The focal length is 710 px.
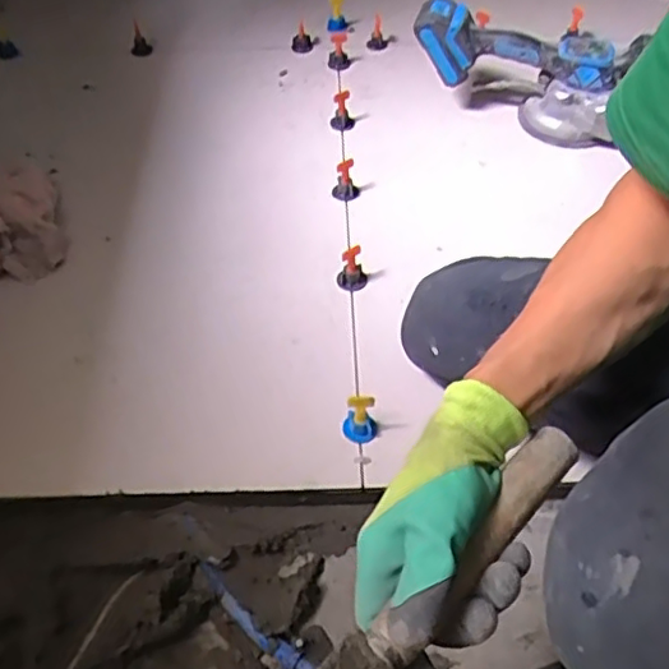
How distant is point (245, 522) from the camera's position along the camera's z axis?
2.170 ft

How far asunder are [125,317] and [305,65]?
1.607 feet

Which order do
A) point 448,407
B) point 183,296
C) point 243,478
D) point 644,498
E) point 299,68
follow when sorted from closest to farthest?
1. point 644,498
2. point 448,407
3. point 243,478
4. point 183,296
5. point 299,68

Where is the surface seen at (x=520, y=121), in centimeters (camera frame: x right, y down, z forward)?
(24.9, -28.4, 95.5)

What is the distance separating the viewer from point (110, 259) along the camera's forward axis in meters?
0.833

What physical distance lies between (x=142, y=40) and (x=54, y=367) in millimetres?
573

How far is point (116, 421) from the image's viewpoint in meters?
0.697

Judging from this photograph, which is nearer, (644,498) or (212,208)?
(644,498)

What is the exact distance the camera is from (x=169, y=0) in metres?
1.094

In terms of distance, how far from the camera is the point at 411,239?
84.0 centimetres

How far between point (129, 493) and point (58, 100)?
63.5cm

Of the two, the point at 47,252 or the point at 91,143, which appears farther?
the point at 91,143

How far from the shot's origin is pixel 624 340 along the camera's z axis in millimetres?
442

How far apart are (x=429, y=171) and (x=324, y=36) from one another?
31.4cm

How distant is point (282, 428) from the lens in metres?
0.696

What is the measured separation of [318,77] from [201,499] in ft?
2.093

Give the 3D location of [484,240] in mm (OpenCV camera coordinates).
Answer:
(178, -111, 848)

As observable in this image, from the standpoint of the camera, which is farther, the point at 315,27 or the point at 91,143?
the point at 315,27

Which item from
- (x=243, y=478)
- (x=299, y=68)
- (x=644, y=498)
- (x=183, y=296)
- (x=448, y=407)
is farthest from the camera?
(x=299, y=68)

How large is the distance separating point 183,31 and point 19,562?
78.2 centimetres

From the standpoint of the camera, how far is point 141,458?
0.675 metres

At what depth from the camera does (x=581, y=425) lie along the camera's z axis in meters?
0.531

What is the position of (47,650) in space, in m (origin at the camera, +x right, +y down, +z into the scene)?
(-0.243, 0.268, 0.606)
